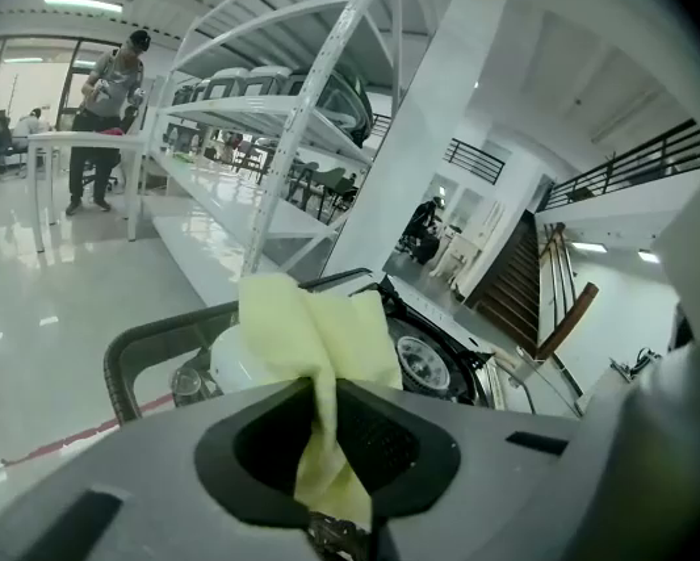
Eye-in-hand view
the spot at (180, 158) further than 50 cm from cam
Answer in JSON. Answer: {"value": true}
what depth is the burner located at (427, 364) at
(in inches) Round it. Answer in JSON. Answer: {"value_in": 8}
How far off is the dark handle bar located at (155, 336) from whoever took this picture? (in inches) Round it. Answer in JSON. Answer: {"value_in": 6}
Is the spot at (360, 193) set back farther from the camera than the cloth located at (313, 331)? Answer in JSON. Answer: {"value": true}
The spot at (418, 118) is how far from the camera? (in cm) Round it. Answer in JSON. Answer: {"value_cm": 68}
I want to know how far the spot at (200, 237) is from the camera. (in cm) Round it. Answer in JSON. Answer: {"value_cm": 121}
